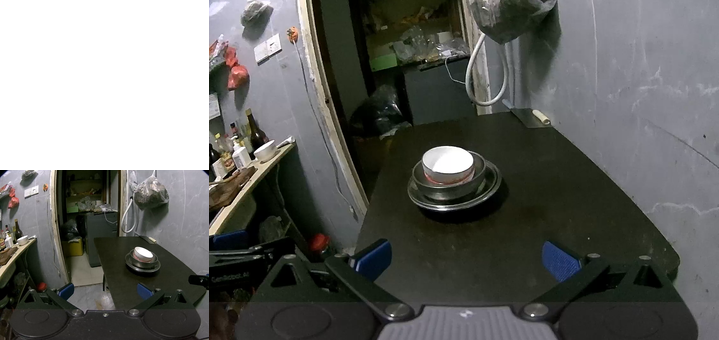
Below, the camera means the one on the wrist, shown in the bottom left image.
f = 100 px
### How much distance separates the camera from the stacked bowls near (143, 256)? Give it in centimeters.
About 36.6 centimeters.

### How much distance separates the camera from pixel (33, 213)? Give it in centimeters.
About 69.1 centimeters.

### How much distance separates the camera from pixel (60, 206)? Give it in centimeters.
About 165.6 centimeters.

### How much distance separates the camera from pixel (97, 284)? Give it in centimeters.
About 135.7 centimeters.

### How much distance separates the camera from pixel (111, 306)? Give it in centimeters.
About 66.5 centimeters.

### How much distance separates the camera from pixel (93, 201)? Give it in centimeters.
About 186.1 centimeters.

